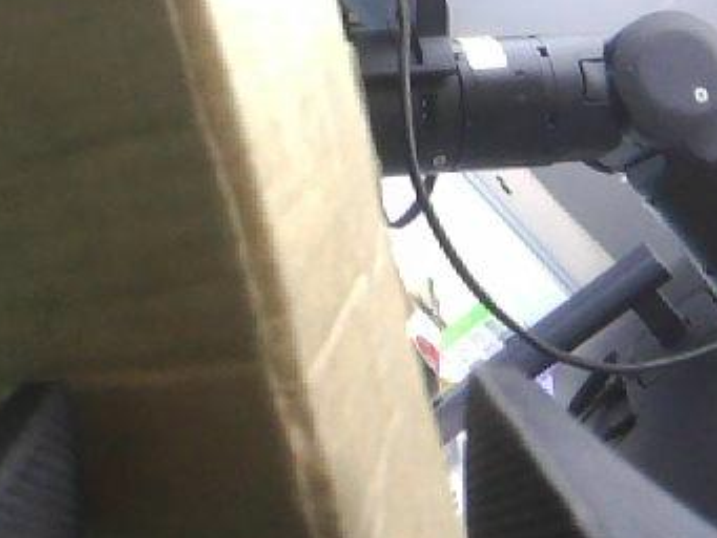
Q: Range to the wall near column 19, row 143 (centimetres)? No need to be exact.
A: About 11 centimetres
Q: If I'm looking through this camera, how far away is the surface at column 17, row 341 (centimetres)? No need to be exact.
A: About 12 centimetres
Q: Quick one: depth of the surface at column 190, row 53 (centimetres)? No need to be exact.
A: About 10 centimetres
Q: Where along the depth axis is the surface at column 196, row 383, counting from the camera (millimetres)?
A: About 112 millimetres
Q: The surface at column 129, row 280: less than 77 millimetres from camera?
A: No
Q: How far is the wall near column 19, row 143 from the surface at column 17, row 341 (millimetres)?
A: About 23 millimetres
